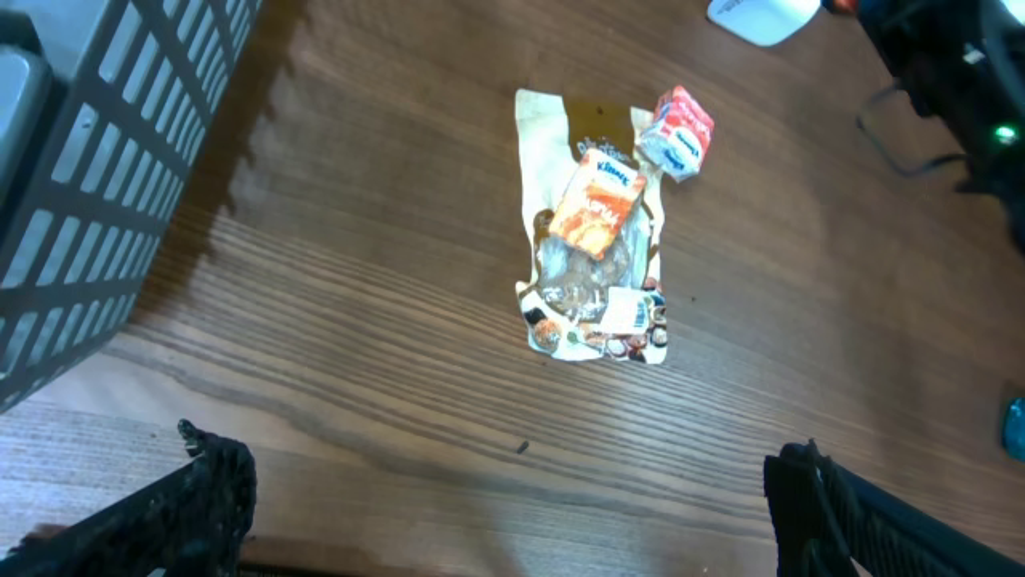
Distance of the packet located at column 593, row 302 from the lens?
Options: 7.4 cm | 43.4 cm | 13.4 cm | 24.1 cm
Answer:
43.4 cm
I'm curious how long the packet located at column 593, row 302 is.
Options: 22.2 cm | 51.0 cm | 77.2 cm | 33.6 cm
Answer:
22.2 cm
